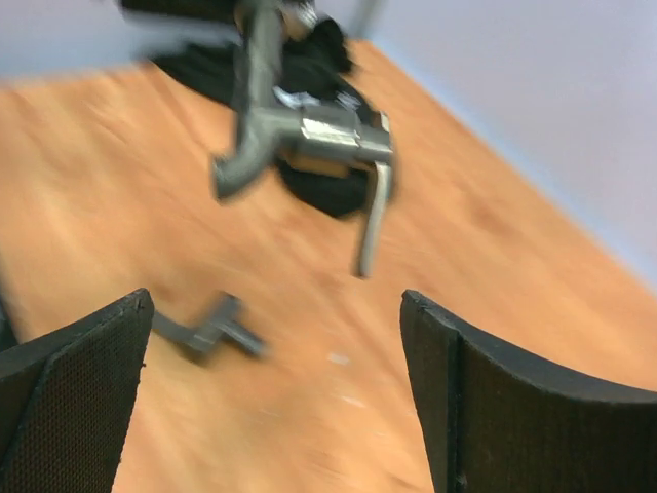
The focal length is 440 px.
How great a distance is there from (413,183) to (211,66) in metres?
0.328

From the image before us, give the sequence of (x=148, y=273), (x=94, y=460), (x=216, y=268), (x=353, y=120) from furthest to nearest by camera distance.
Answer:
1. (x=216, y=268)
2. (x=148, y=273)
3. (x=353, y=120)
4. (x=94, y=460)

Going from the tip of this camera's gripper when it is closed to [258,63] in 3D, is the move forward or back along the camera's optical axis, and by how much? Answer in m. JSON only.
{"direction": "forward", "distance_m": 0.039}

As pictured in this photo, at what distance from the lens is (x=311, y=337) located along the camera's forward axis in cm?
42.5

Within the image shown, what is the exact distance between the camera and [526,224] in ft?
2.177

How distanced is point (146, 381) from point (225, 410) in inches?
2.68

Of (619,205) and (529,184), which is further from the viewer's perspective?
(529,184)

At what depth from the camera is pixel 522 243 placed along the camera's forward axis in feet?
2.066

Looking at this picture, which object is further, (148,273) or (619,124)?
(619,124)

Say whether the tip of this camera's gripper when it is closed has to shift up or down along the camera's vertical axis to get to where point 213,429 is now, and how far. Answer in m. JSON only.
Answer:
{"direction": "down", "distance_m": 0.126}

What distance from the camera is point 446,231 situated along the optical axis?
1.936ft

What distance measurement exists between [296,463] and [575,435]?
0.333m

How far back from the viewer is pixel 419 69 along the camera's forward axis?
0.816 metres

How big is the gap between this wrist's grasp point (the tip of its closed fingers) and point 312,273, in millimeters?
325

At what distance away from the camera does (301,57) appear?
2.130 feet

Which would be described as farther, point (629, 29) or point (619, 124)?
point (619, 124)

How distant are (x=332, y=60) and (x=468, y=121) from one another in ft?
0.856

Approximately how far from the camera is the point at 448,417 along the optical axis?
10.4cm

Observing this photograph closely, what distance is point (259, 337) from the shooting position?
0.387 m

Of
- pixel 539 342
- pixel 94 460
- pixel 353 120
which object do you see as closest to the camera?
pixel 94 460

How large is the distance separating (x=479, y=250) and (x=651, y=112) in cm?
28.3

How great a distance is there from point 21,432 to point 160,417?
290mm

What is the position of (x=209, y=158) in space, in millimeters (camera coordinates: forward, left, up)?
(523, 144, 106)

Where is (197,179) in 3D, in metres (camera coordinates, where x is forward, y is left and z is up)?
(0.496, 0.151, 0.077)

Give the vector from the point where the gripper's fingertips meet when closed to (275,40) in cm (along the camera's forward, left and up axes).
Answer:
(4.6, 0.6, 11.0)

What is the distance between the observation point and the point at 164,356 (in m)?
0.364

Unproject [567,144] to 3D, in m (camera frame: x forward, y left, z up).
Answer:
(0.681, -0.353, 0.152)
